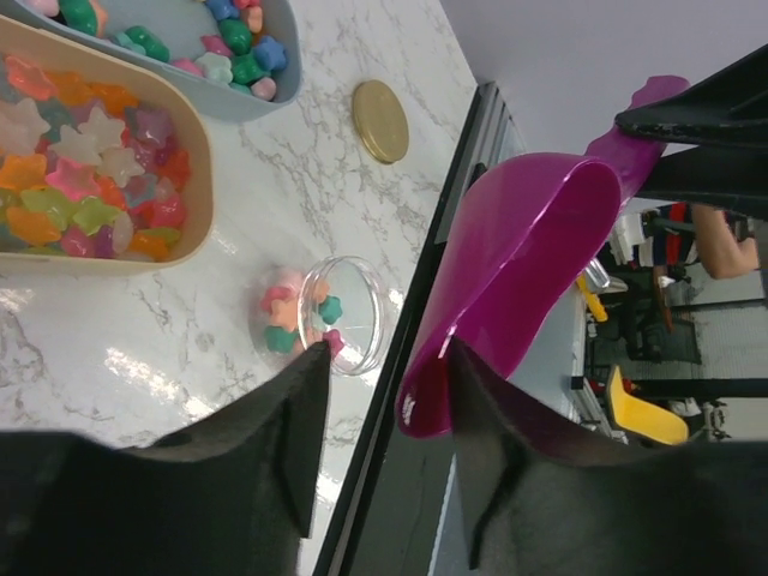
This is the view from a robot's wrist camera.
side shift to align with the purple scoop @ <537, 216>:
Right: 4 cm.
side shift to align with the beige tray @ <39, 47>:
Left: 16 cm.
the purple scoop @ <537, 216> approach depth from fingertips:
2 cm.
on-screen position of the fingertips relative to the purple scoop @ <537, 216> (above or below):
Below.
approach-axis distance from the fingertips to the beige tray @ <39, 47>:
14 cm.
